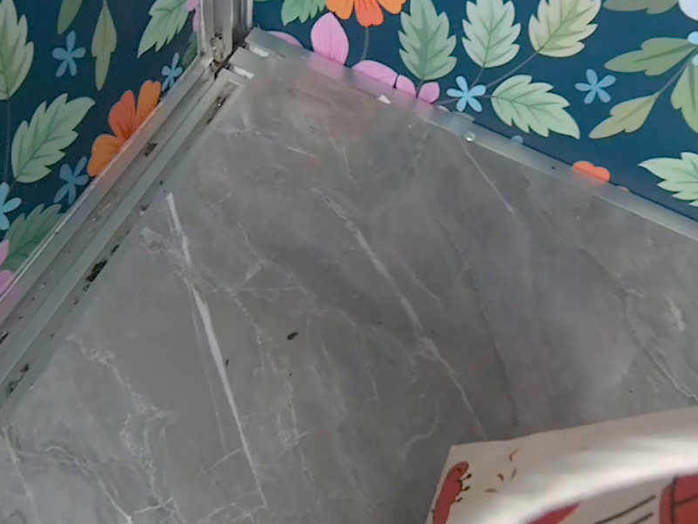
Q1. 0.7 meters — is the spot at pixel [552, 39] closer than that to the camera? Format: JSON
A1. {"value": true}

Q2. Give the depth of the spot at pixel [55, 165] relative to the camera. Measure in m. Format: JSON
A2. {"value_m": 0.415}

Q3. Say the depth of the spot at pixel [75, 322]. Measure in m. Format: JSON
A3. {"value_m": 0.354}

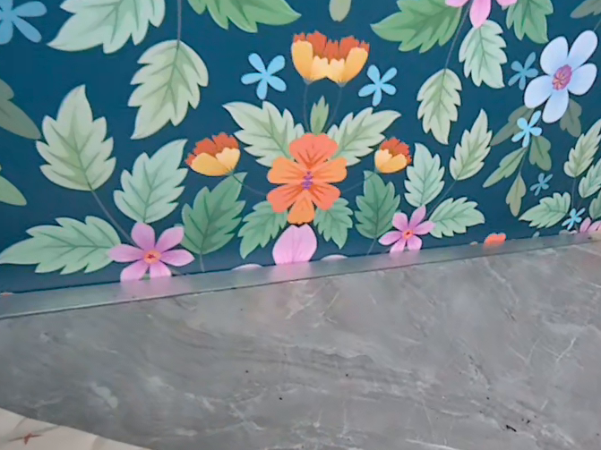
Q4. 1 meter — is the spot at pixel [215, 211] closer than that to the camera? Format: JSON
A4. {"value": true}

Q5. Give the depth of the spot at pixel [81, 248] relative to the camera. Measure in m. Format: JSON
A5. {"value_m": 0.514}

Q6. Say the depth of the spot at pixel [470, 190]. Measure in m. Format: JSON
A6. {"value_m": 0.626}

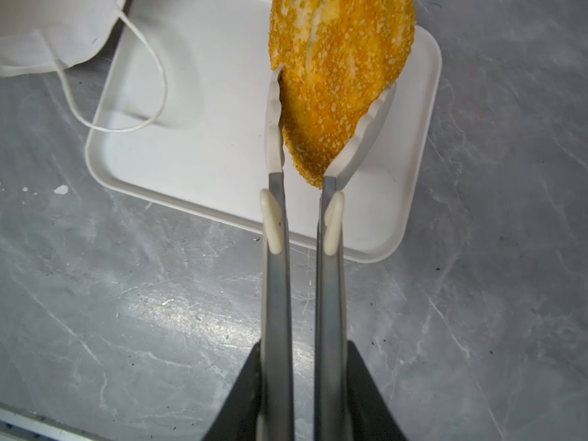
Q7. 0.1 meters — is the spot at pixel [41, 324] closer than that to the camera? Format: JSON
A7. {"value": false}

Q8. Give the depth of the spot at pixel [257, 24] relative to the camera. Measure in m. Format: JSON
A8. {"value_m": 0.247}

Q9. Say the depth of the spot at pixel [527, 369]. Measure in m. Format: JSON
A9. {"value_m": 0.226}

